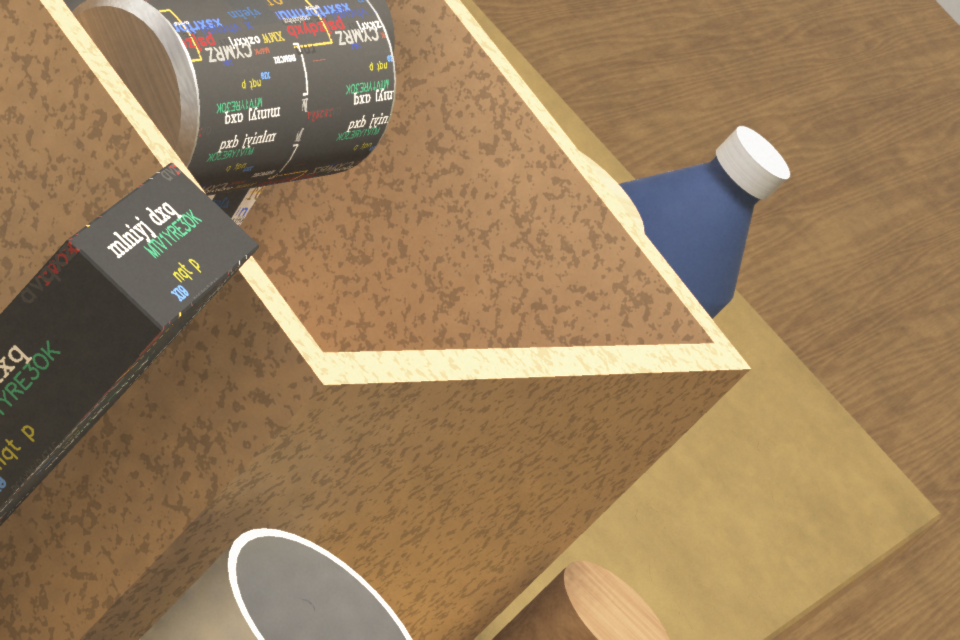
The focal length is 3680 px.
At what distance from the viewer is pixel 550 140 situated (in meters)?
1.436

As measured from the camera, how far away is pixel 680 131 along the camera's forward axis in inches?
181.04

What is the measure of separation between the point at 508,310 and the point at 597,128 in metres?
2.969

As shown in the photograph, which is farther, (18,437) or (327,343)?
(327,343)

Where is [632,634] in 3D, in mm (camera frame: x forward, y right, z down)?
(1452, 60, 124)

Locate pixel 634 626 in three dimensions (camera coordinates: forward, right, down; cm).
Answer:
(145.9, 6.1, 12.2)

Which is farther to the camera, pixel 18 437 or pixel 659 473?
pixel 659 473

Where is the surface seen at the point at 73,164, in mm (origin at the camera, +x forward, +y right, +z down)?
(1197, -132, -51)

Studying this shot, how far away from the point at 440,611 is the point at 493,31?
63.5 centimetres

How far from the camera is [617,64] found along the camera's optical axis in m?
4.613

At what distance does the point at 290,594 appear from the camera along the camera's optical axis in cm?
120.8

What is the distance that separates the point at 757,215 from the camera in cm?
457.5

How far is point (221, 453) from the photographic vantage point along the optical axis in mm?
1168

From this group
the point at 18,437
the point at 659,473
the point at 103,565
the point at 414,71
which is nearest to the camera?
the point at 18,437

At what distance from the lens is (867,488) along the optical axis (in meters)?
1.893

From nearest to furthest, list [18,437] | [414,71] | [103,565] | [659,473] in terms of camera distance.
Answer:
[18,437], [103,565], [414,71], [659,473]

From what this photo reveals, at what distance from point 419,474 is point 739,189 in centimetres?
31.4

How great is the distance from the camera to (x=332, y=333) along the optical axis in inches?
58.57

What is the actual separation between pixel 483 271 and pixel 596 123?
9.752 feet

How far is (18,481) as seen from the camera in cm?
110.0

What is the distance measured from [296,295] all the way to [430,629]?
15.9cm

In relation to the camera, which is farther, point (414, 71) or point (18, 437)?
point (414, 71)

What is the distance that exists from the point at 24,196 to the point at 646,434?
11.57 inches
